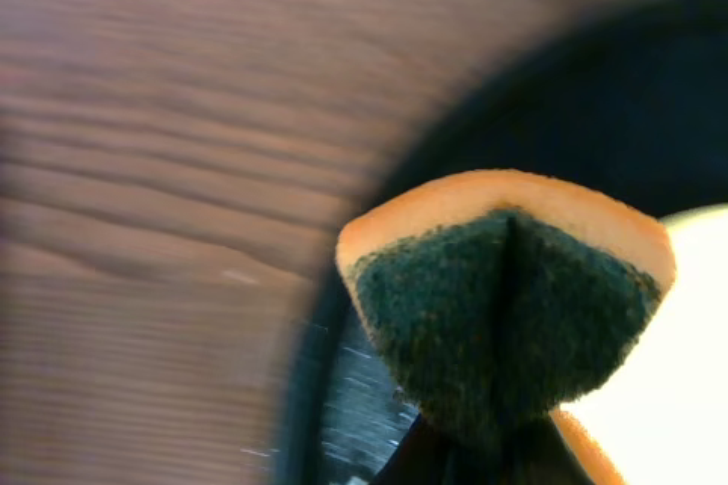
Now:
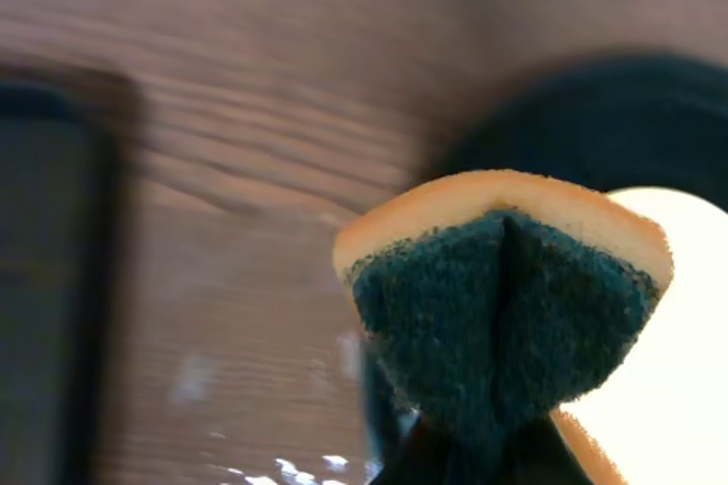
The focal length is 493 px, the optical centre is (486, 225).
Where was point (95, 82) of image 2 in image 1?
out of view
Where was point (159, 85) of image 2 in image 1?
[16, 108]
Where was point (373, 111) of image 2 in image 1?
[300, 117]
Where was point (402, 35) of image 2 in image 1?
[339, 3]
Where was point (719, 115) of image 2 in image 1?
out of view
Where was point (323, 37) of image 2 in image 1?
[230, 19]
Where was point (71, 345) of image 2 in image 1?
out of view
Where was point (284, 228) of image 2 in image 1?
[179, 296]
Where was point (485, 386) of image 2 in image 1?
on the gripper
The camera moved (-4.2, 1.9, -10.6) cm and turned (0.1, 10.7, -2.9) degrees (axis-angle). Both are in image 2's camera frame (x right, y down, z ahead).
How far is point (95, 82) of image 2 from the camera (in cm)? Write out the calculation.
In image 1: out of view, so can't triangulate
Depth ≈ 25.6 cm
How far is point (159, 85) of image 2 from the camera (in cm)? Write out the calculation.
In image 1: (16, 108)
Lens distortion: small
With the camera's turn undone = (16, 108) rotated by (-0.1, -10.7, 2.9) degrees = (-191, 49)
Shift in x = -191 − 159 = -350 px
Pixels from centre = -191 − 486 = -677 px
Depth = (focal length × move right − pixels from centre × move ahead) / shift = (493 × (-4.2) − (-677) × (-10.6)) / (-350) = (-2070.6 − 7176.2) / (-350) = -9246.8 / (-350) = 26.4 cm
